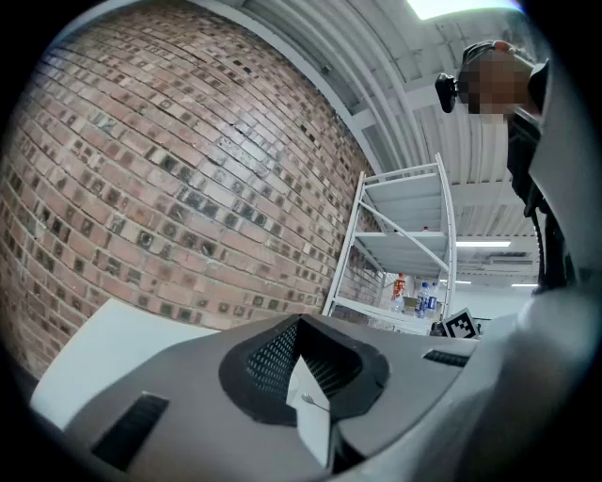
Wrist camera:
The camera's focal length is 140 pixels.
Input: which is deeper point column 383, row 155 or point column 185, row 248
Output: point column 383, row 155
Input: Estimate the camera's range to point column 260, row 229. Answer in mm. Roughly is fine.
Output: 557
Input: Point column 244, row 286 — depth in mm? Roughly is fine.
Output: 511
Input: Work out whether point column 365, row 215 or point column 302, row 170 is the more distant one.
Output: point column 365, row 215
